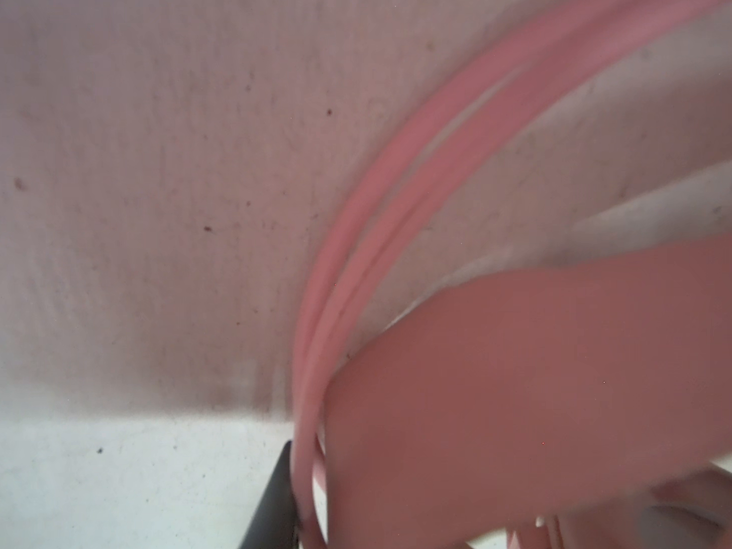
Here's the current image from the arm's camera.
**Question:** Length of the straight line joining the spot at column 247, row 514 and the spot at column 101, row 413, in inches? Round it. Just the number.
**Answer:** 3

**Question:** what is distance of the spot at column 627, row 239 to the camera
Answer in inches. Round it. Just the number.
**Answer:** 4

**Question:** Tell me the distance from the camera to the spot at column 628, row 162. Answer in inches. Round it. Just the number.
**Answer:** 4

**Question:** How far into the scene is the spot at column 169, row 547, counting from the camera, in inches? Round it. Just the number.
**Answer:** 5

